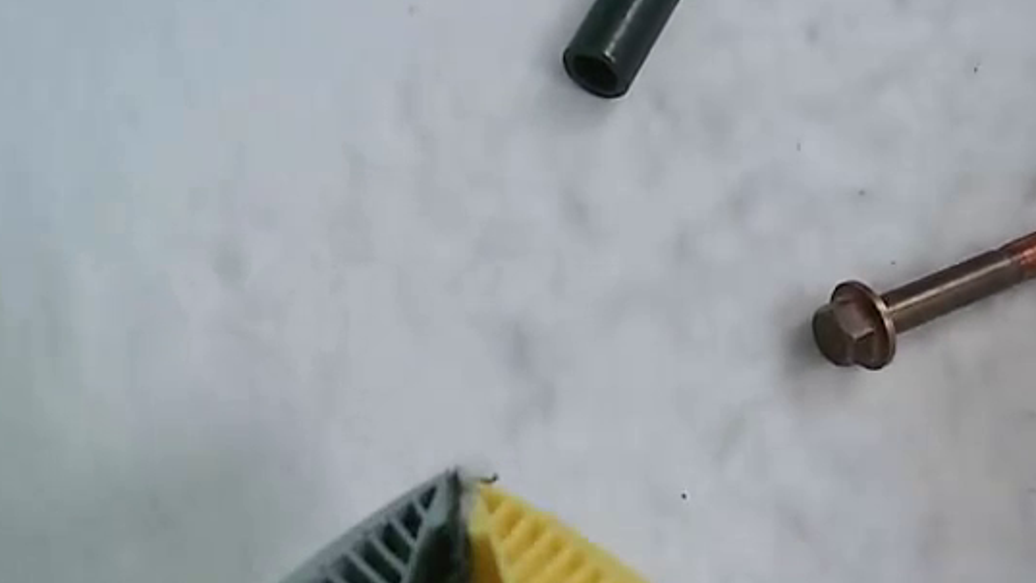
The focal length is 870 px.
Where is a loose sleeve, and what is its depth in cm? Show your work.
Location: (624, 20)
Opposite edges: (595, 1), (658, 38)
Size in pixels = √((658 − 595)² + (38 − 1)²) = 73 px
Physical size ≈ 1.6 cm
Depth = focal length × physical size / size in pixels = 870 × 1.6 / 73 = 19.1 cm
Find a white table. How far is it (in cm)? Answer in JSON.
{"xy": [199, 184], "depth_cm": 19.4}
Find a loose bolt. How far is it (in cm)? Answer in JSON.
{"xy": [959, 290], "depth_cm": 17.8}
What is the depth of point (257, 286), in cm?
19.0
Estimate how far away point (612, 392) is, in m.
0.19
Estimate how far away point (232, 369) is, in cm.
18.6
